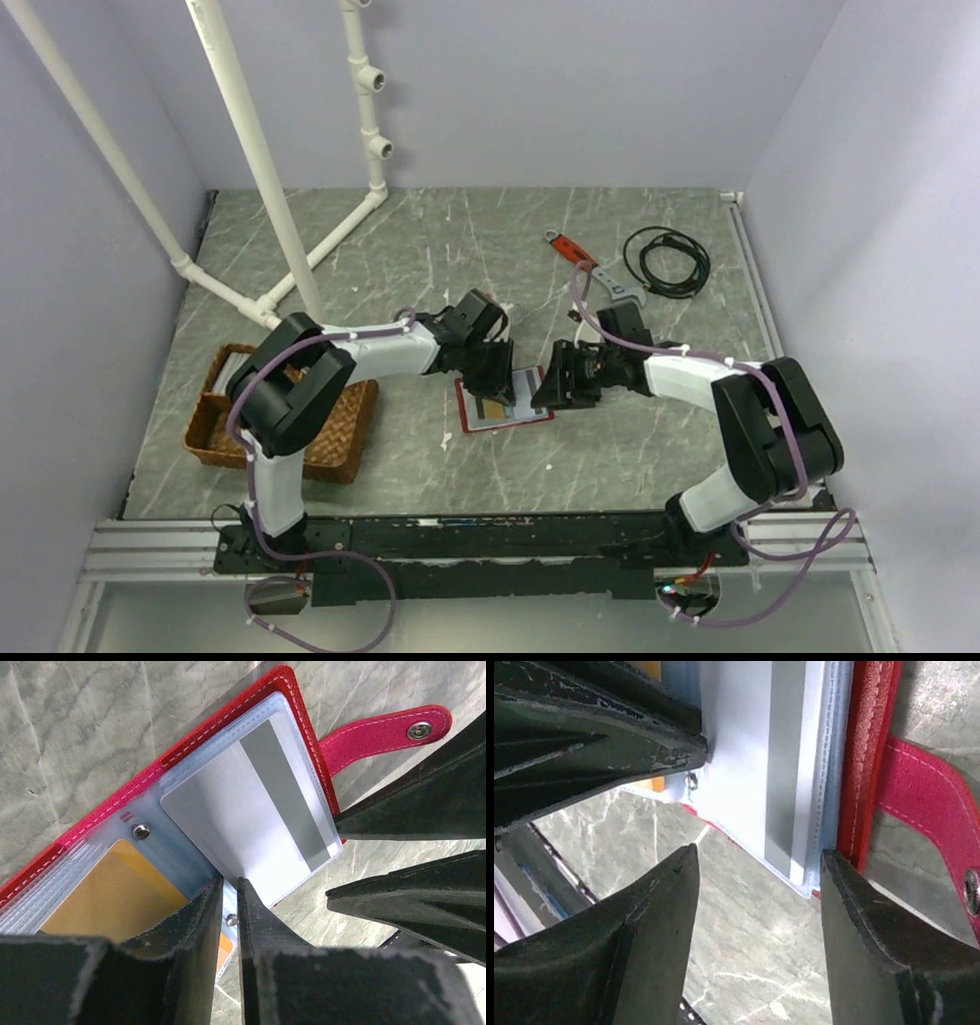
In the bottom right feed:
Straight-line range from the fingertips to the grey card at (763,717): 0.042 m.
